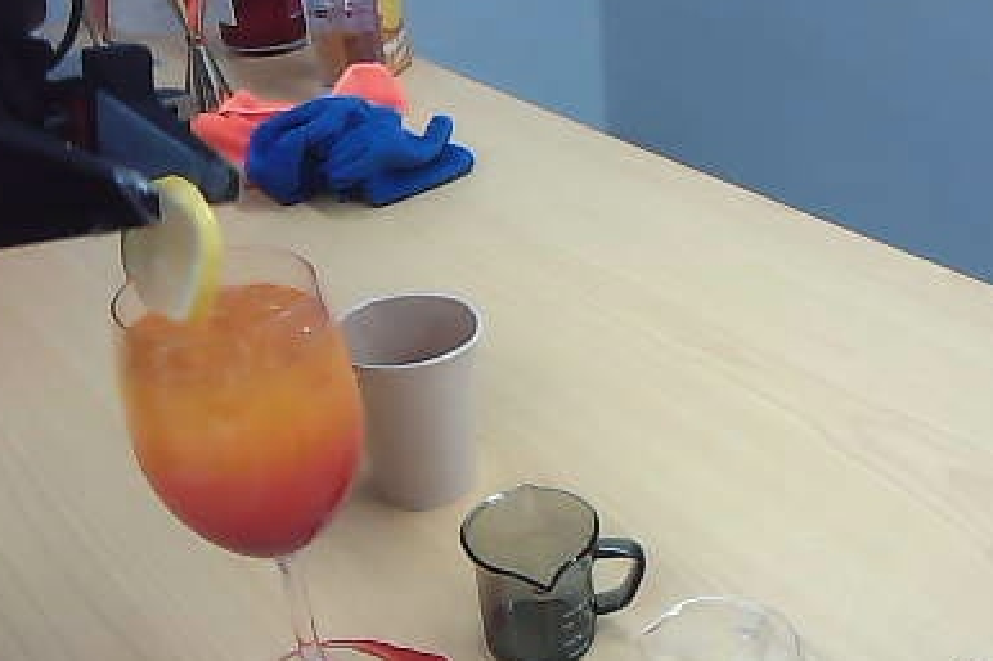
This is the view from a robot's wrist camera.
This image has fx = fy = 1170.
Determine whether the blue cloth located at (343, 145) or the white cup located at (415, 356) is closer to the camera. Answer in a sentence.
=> The nearer to the camera, of the blue cloth located at (343, 145) and the white cup located at (415, 356), is the white cup.
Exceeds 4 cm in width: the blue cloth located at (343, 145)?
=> Yes
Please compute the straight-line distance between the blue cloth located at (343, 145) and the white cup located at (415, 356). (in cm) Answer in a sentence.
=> The blue cloth located at (343, 145) and the white cup located at (415, 356) sit about 35.6 cm from each other.
